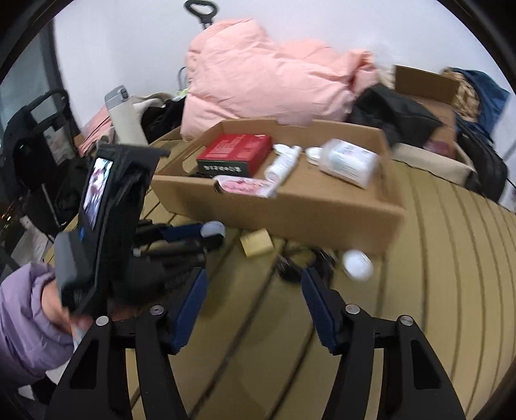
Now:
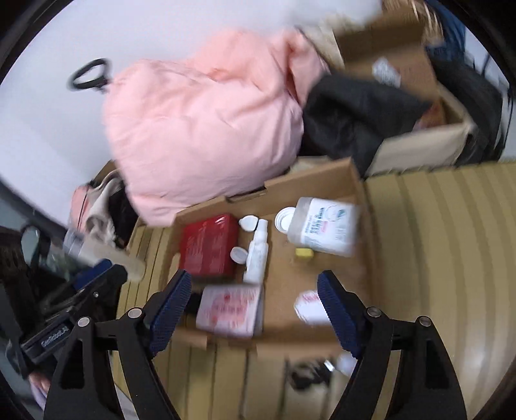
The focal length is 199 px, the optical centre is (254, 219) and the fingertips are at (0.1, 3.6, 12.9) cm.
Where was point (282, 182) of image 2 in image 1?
[326, 122]
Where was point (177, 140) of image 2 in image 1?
[265, 65]
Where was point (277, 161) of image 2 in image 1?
[326, 115]
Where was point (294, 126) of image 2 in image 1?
[344, 105]
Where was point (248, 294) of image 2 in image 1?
[264, 183]
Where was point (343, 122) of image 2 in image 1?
[378, 121]
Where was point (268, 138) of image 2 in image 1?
[327, 95]
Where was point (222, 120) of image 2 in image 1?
[302, 71]
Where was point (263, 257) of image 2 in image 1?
[291, 164]
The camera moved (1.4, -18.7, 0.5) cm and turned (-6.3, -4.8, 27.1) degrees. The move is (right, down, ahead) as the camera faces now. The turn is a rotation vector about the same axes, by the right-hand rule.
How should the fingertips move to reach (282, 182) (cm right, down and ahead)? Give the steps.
Match in image 1: (326, 122)
Lens distortion: too large to triangulate
Depth ≈ 25.4 cm
Right of the camera = (x - centre x) × depth / focal length = (282 - 254) × 25.4 / 199 = 3.6 cm
Down from the camera = (y - centre y) × depth / focal length = (182 - 219) × 25.4 / 199 = -4.7 cm
Offset = (right, down, depth) - fingertips = (3.6, -4.7, 25.4) - (0.1, 3.6, 12.9) = (3.5, -8.3, 12.5) cm
Between the fingers? no
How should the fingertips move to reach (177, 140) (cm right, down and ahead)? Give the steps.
Match in image 1: (265, 65)
Lens distortion: too large to triangulate
Depth ≈ 26.2 cm
Right of the camera ≈ -11.3 cm
Down from the camera ≈ -11.6 cm
Offset = (right, down, depth) - fingertips = (-11.3, -11.6, 26.2) - (0.1, 3.6, 12.9) = (-11.4, -15.2, 13.3) cm
Between the fingers? no
